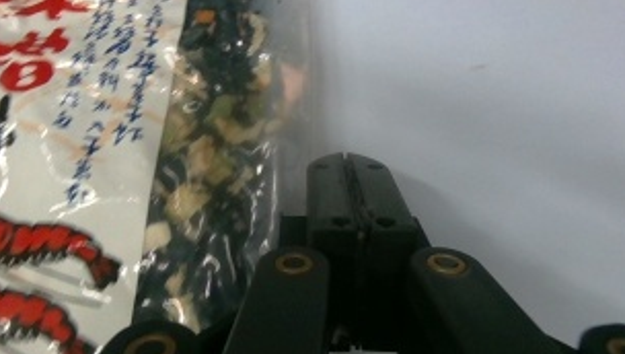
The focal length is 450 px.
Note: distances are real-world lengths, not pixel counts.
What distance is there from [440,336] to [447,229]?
59 millimetres

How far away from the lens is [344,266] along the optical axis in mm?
78

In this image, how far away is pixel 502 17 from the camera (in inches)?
5.43

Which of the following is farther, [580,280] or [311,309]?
[580,280]

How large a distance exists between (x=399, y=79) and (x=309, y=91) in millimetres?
27

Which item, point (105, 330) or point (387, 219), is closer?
point (387, 219)

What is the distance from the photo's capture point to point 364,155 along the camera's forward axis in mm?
122

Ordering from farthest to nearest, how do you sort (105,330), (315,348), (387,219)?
1. (105,330)
2. (387,219)
3. (315,348)

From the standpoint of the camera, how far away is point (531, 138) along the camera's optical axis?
12.4 centimetres

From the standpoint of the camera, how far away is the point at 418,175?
0.397 feet

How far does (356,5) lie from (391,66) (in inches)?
0.98

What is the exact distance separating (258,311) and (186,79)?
5.4 centimetres

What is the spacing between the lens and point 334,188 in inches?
3.50

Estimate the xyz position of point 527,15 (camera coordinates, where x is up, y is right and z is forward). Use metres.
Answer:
(0.050, 0.066, 0.138)

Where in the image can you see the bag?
(19, 132)

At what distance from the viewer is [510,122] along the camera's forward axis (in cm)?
12.6

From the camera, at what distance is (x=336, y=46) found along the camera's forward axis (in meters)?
0.14

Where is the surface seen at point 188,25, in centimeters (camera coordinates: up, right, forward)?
(3.7, -3.1, 10.9)
